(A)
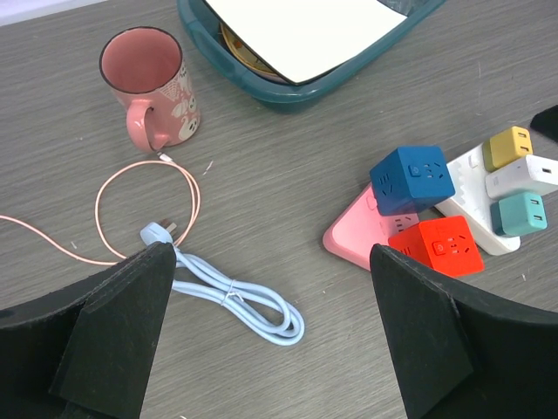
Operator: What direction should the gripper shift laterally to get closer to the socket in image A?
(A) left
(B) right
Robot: B
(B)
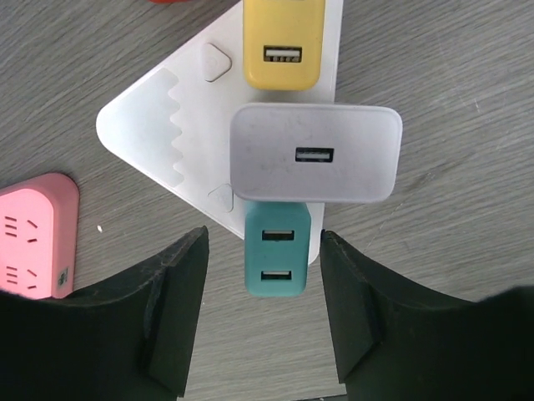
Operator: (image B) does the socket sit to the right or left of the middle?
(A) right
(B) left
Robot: B
